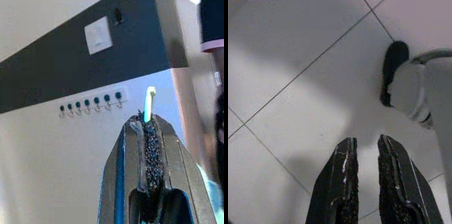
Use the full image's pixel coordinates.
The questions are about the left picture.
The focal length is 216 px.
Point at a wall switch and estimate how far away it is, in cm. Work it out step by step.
Position in the image: (98, 34)
Edges: (94, 21), (101, 50)
Span in the image = sqrt((101 - 94)**2 + (50 - 21)**2) = 30 px
Physical span ~ 7.9 cm
Distance = focal length * physical span / span in the image = 216 * 7.9 / 30 = 56.9 cm
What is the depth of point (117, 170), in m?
0.072
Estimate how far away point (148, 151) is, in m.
0.078
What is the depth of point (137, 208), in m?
0.068
